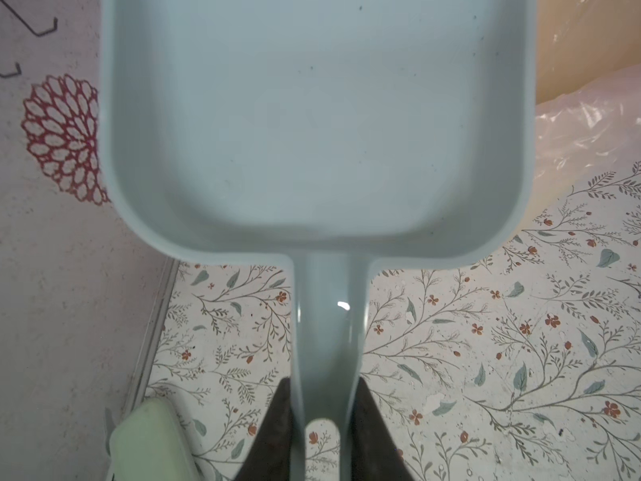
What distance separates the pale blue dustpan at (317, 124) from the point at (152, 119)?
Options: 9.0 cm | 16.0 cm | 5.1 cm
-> 5.1 cm
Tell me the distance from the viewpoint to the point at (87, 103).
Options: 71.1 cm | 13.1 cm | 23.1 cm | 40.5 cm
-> 40.5 cm
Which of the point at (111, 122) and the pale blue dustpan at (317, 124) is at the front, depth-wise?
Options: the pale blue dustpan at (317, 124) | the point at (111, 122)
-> the point at (111, 122)
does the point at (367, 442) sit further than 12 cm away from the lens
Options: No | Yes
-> No
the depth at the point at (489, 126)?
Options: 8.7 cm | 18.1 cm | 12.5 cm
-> 8.7 cm
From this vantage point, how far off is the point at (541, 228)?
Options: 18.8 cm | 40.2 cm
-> 40.2 cm
